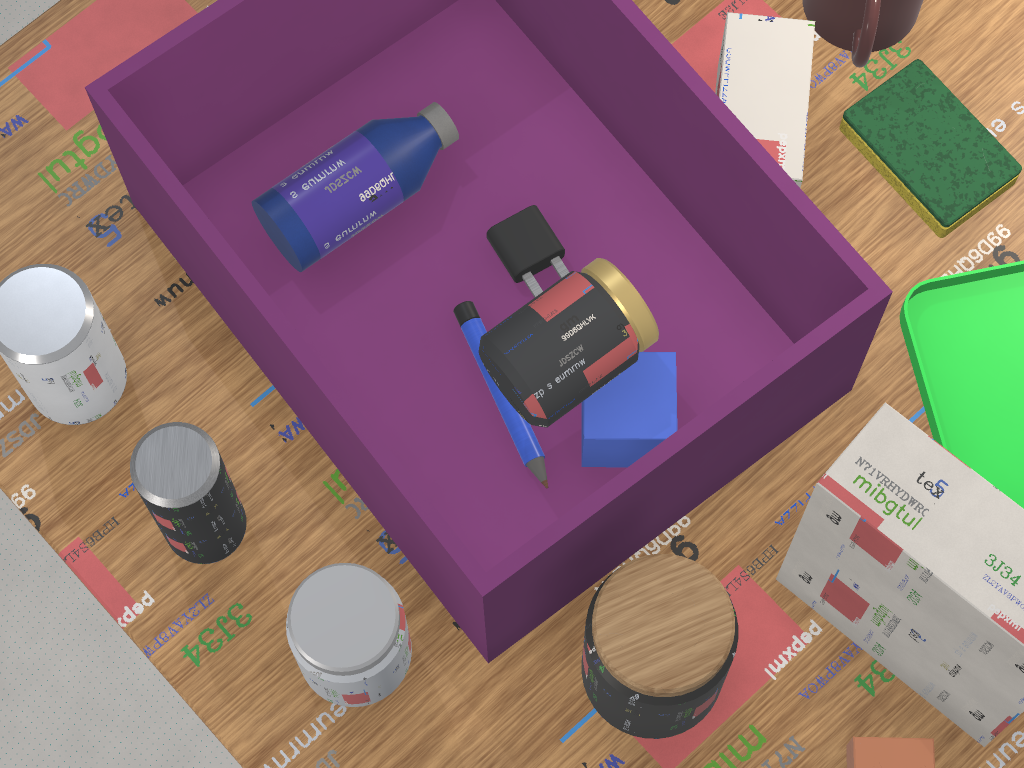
**Roughly how far is the can at pixel 188,492 from the sponge at pixel 930,148 in the actual scene?**
0.55 meters

**Quick one: the can at pixel 188,492 or the sponge at pixel 930,148, which is farther out from the camera?**
the sponge

**What's the depth of the marker at pixel 506,410 in this frame?**
1.39 meters

**Please determine how far apart the spot at 661,90 and the marker at pixel 506,410 are.**
0.23 meters

**What depth would a depth sensor at the camera report for the spot at 924,753?**
1.29 meters

**Kindly provide the distance between the spot at 924,753 and the spot at 227,305.**
0.51 meters

